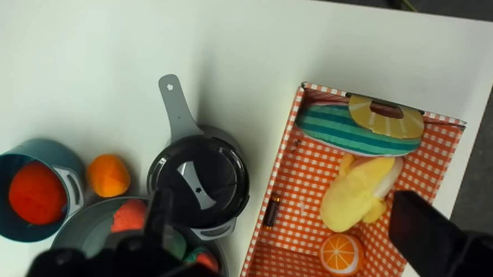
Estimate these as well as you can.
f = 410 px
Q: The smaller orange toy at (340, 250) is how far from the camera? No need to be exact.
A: 52 centimeters
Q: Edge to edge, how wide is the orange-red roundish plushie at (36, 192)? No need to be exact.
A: 7 centimeters
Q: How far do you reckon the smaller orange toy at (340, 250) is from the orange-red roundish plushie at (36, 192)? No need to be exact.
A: 38 centimeters
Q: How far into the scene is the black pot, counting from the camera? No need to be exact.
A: 45 centimeters
